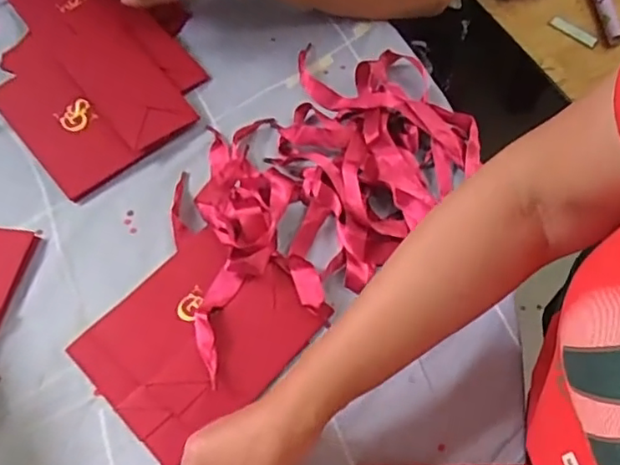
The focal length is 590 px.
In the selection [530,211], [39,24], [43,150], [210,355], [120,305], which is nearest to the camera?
[530,211]

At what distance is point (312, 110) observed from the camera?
61.0 centimetres

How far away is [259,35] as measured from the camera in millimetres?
690

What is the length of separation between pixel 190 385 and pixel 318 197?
0.624 feet

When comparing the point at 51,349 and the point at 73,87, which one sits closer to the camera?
the point at 51,349

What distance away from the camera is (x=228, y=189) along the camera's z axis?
1.906 ft

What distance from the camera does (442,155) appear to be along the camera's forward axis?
556 millimetres

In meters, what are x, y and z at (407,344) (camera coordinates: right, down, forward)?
(0.066, 0.075, 0.388)

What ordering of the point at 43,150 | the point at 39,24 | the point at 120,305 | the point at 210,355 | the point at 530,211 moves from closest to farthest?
the point at 530,211, the point at 210,355, the point at 120,305, the point at 43,150, the point at 39,24

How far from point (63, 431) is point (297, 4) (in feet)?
1.607

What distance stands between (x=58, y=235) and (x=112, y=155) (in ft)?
0.288

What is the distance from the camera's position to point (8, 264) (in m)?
0.588

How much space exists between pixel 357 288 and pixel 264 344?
9.0cm

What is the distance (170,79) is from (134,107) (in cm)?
4.8

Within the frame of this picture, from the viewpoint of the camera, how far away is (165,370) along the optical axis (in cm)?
50.5

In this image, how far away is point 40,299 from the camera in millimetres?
571

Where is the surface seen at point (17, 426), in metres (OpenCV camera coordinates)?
(-0.223, 0.154, 0.523)

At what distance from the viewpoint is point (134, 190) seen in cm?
60.9

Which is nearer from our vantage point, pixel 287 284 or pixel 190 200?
pixel 287 284

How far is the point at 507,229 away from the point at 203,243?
29.4 centimetres

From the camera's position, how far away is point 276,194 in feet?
1.792

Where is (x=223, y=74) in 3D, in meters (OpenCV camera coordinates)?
(-0.086, -0.169, 0.664)

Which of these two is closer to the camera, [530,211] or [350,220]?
[530,211]
